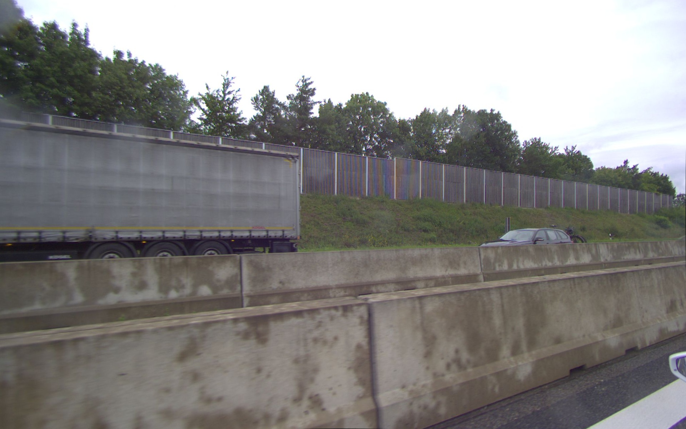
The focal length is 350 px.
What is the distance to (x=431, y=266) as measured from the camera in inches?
320

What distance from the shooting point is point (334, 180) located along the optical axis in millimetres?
13299

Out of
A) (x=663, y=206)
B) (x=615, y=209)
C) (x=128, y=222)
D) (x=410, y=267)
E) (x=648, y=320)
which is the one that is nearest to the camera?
(x=648, y=320)

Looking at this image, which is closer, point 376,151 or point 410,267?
point 410,267

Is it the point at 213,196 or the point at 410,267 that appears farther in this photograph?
the point at 213,196

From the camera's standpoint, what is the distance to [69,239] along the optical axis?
9.42 meters

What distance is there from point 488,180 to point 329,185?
4350 cm

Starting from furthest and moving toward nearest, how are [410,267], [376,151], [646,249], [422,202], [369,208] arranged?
[376,151], [422,202], [369,208], [646,249], [410,267]

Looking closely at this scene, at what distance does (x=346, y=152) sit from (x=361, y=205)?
258 inches

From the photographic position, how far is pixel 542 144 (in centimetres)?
6046

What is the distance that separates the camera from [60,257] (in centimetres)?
481

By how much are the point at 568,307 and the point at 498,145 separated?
5713 centimetres

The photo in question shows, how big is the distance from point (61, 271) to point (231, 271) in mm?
2244

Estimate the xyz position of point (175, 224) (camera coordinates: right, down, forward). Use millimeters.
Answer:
(-5076, 222, 10482)

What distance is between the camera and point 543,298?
3.51m

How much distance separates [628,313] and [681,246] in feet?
53.9

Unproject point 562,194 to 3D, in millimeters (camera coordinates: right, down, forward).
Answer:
(37435, -3700, 60735)

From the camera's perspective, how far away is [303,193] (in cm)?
1266

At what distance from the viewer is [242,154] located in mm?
11611

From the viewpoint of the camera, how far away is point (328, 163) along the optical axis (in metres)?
13.2

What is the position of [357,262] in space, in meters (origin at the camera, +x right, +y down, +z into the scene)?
(0.24, 0.88, 7.13)

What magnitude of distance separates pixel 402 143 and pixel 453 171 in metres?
7.83

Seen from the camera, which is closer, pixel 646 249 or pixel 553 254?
pixel 553 254
